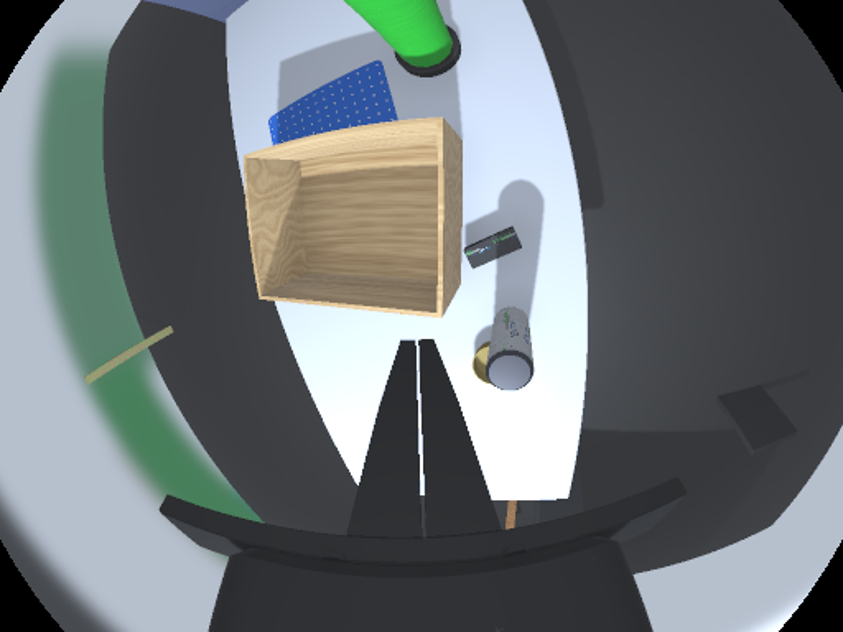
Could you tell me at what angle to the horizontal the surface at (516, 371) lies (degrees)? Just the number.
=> 0
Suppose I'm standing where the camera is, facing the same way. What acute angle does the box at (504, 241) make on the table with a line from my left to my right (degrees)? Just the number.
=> 29
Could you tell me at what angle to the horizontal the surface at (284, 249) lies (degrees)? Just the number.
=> 90
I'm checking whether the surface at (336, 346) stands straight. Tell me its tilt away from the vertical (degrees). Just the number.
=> 90
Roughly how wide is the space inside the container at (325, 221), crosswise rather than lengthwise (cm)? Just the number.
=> 19.1
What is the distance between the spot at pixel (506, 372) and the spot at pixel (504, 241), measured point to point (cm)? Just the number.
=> 16.4
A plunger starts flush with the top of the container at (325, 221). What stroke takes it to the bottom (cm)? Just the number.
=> 11.9
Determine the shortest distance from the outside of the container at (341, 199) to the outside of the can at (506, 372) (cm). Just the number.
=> 6.6
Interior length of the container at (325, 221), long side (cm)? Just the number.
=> 25.1
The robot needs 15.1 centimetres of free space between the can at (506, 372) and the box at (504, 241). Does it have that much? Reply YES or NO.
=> NO.
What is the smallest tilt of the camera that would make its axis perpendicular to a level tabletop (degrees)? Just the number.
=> 28
